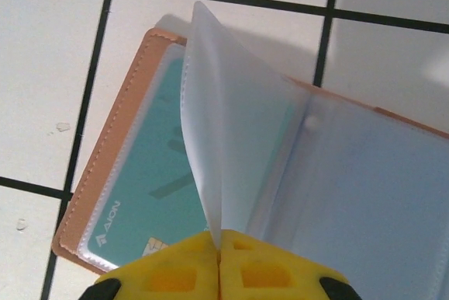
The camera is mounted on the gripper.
How far is it from the fingertips to the teal credit card at pixel (146,179), in centimeters? Answer: 5 centimeters.
